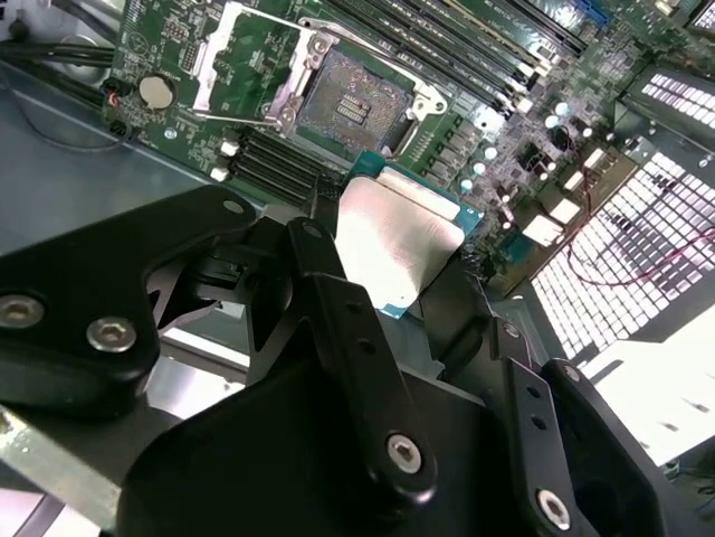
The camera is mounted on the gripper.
- nearer the camera, the cpu cover located at column 211, row 52 or point column 118, row 338: point column 118, row 338
- point column 84, row 197 depth value (cm): 24
- depth reading for point column 483, row 219 (cm): 33
- distance to point column 293, row 169 minus distance to point column 390, row 416 (cm): 24
- depth gap point column 127, row 147 vs point column 455, row 333 (cm): 16
- Euclidean point column 455, row 333–the cpu cover located at column 211, row 52 (cm): 18
